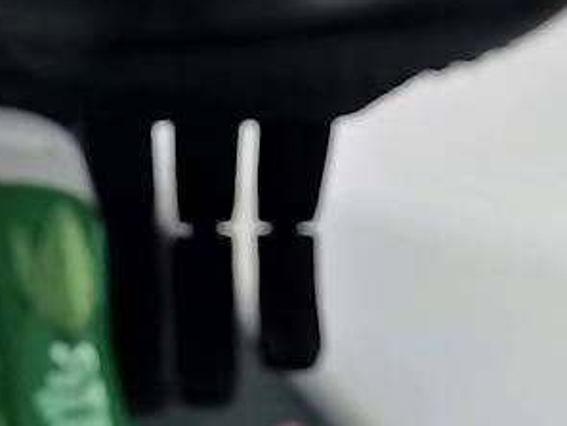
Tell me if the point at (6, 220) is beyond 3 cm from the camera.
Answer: yep
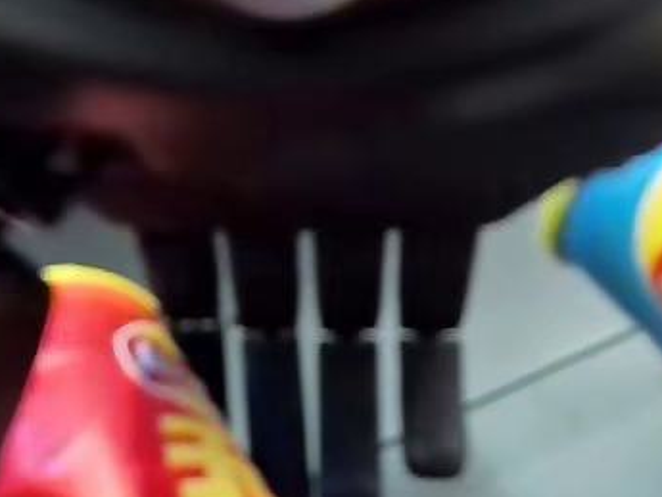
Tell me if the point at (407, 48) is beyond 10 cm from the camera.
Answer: nope
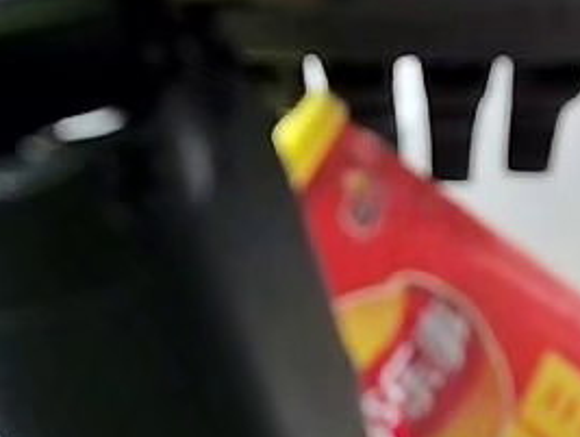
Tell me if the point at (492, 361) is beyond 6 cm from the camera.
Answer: yep
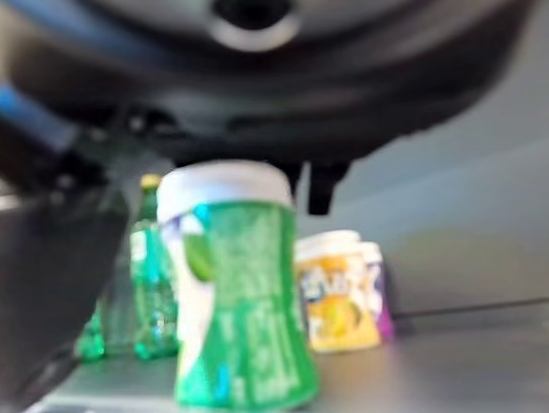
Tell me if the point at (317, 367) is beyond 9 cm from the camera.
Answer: yep
